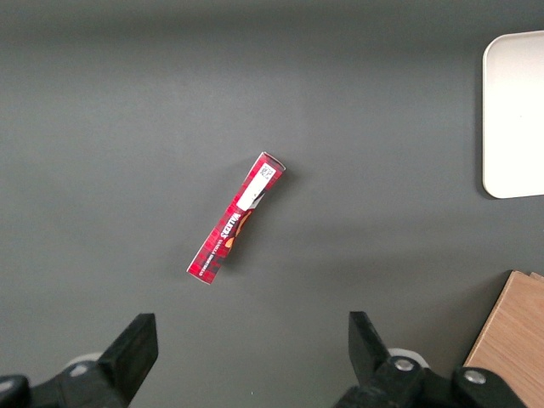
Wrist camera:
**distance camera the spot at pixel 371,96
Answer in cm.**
I'd estimate 53 centimetres.

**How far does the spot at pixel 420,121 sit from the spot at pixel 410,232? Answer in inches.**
Approximately 7 inches.

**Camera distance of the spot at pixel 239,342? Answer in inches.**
Roughly 24 inches.

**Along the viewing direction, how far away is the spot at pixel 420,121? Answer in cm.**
54 centimetres or so.

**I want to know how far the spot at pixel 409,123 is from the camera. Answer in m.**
It's 0.54 metres away.

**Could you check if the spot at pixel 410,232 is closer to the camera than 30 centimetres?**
No

